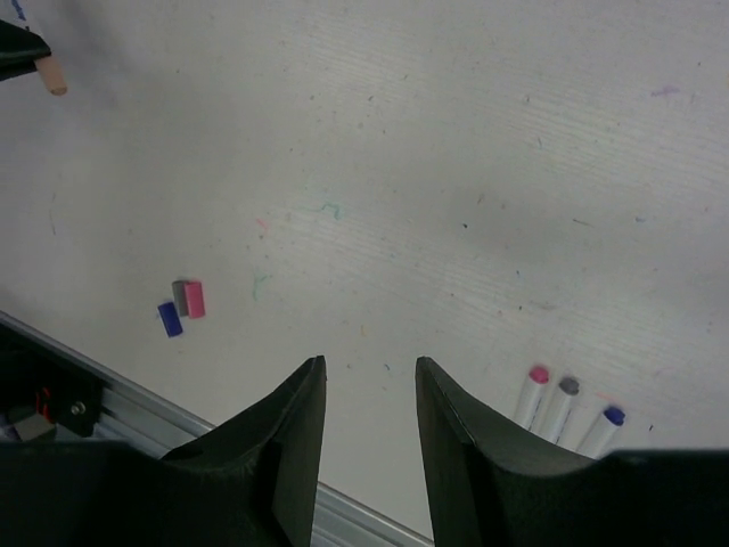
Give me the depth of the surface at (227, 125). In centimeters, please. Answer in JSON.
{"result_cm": 34.7}
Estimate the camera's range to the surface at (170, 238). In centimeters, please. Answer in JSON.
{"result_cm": 38.6}
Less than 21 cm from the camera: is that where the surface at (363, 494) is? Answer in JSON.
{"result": false}
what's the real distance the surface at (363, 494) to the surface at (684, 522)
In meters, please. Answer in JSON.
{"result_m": 0.380}
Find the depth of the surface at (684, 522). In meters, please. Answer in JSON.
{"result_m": 0.030}
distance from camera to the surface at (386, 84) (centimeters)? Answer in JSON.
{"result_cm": 30.1}
